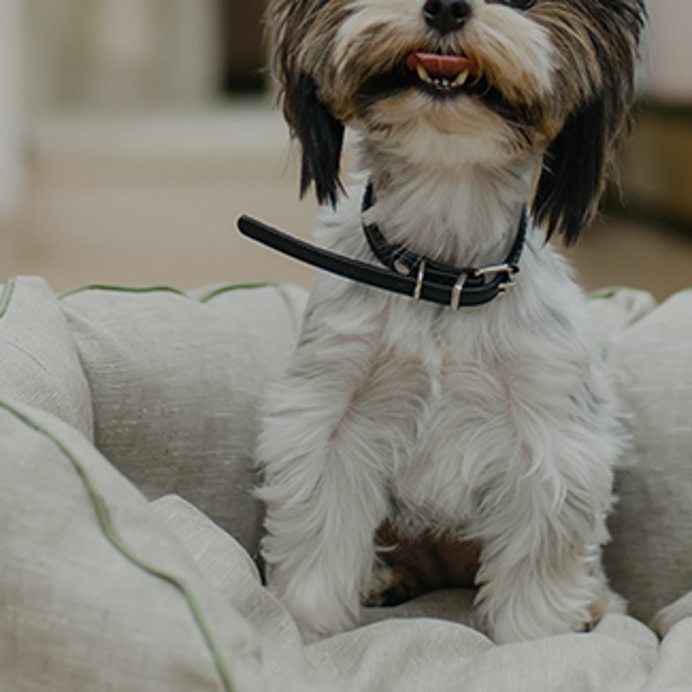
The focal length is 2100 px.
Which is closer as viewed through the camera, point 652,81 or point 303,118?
point 303,118

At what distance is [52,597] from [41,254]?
8.79 feet

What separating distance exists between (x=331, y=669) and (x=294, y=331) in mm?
388

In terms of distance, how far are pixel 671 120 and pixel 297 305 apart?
9.35 feet

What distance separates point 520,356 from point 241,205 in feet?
10.5

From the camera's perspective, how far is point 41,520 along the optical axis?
3.86 feet

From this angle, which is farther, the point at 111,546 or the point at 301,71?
the point at 301,71

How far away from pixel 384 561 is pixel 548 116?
1.40 feet

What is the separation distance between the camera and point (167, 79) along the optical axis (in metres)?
6.29

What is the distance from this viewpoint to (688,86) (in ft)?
13.2

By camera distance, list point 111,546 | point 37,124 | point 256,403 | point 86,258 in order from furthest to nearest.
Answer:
point 37,124 > point 86,258 > point 256,403 > point 111,546

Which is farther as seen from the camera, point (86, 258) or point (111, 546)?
point (86, 258)

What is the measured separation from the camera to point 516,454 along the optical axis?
1479 millimetres

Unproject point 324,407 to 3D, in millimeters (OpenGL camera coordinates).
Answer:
(-15, -43, -1486)

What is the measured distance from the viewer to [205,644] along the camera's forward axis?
1.13 meters

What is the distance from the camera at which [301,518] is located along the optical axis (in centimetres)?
150

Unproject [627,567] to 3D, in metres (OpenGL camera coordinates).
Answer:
(0.22, -0.18, -1.68)

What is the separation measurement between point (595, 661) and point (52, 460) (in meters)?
0.40

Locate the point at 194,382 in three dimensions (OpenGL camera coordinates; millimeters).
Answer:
(-115, -27, -1614)

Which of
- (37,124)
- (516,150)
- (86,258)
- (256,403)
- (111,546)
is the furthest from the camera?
(37,124)

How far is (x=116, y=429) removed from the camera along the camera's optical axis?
158 cm

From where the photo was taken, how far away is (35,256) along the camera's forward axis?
12.3 ft

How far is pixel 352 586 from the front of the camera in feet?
4.94
